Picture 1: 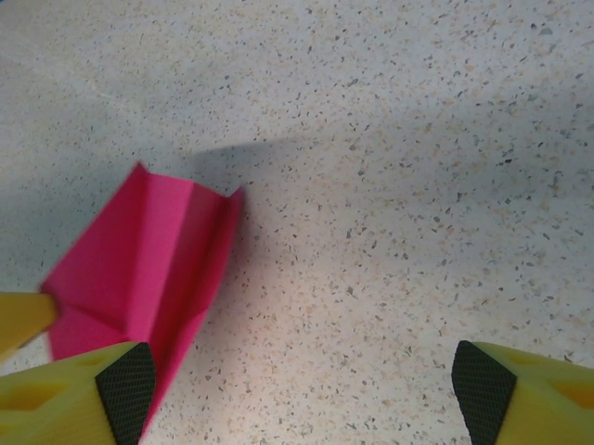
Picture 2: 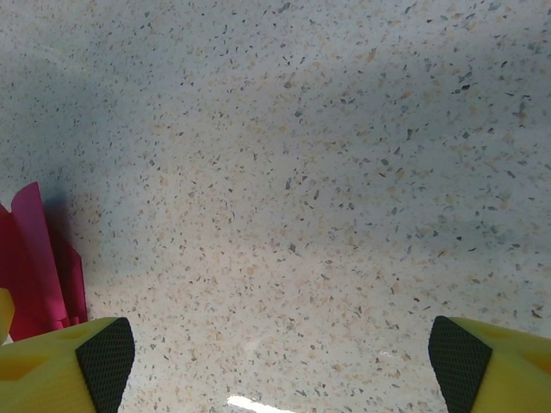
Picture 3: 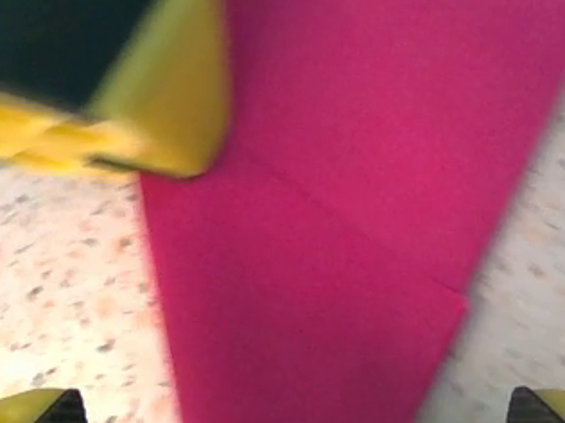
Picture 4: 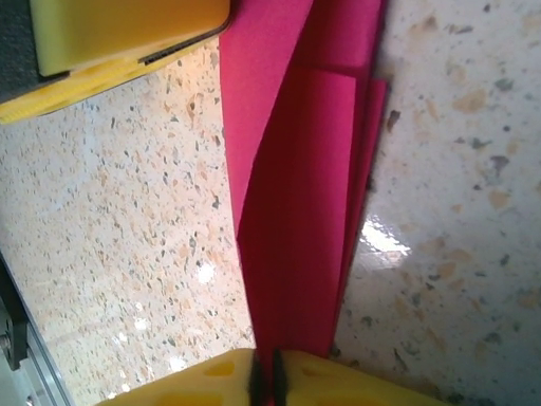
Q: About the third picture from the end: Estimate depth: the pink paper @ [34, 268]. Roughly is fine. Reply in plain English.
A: It's about 235 millimeters away.
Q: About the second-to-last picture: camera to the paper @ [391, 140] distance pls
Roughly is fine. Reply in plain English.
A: Its depth is about 163 millimeters.
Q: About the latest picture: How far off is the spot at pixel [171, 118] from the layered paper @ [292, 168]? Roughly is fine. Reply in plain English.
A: ~50 millimeters
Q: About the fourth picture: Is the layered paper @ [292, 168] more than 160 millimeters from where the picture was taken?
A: No
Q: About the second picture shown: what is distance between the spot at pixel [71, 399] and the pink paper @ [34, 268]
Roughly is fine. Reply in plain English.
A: Close to 210 millimeters.
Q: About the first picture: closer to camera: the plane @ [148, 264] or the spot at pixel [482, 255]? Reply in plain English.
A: the spot at pixel [482, 255]
